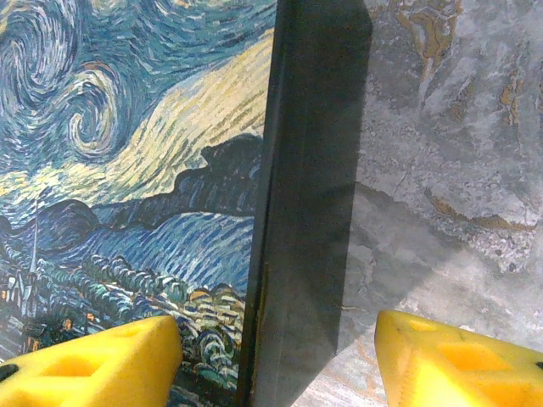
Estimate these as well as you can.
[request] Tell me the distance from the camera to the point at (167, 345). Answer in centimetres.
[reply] approximately 8.7 cm
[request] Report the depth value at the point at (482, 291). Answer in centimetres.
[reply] approximately 12.9 cm
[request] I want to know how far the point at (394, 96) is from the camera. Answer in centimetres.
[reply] approximately 14.8 cm
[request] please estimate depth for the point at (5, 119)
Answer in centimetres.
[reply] approximately 14.0 cm
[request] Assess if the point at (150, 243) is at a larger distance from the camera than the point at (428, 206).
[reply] no
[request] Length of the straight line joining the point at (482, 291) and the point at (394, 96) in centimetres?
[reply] approximately 8.9 cm
